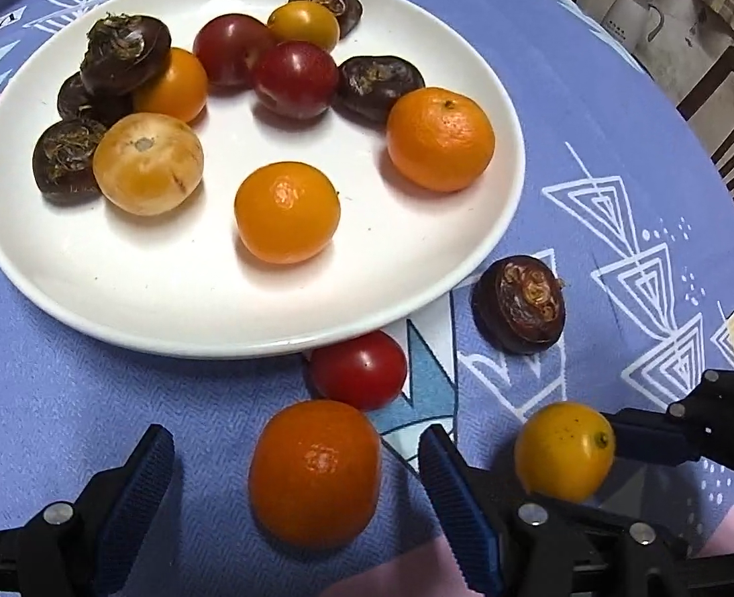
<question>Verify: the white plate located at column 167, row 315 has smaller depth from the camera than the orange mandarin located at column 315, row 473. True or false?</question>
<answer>false</answer>
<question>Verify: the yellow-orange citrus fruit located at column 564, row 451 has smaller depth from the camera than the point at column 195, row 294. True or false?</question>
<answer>true</answer>
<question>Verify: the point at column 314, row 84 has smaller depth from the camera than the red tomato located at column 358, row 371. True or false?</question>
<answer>false</answer>
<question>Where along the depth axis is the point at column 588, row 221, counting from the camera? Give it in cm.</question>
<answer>Close to 20.8 cm.</answer>
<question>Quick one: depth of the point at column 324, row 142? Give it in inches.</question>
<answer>Looks like 7.1 in.</answer>
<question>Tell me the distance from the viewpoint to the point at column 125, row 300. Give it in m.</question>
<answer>About 0.124 m from the camera.</answer>
